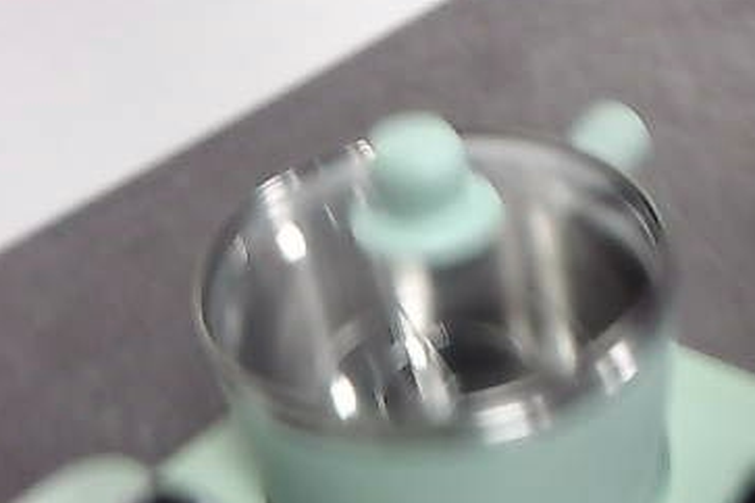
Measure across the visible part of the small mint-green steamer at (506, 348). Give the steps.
Physical span ≈ 14.2 cm
Endpoints: (228, 403), (671, 316)
Apparent span = √((671 − 228)² + (403 − 316)²) = 451 px
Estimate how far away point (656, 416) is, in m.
0.319
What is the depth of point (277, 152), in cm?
68.2
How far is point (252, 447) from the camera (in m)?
0.311
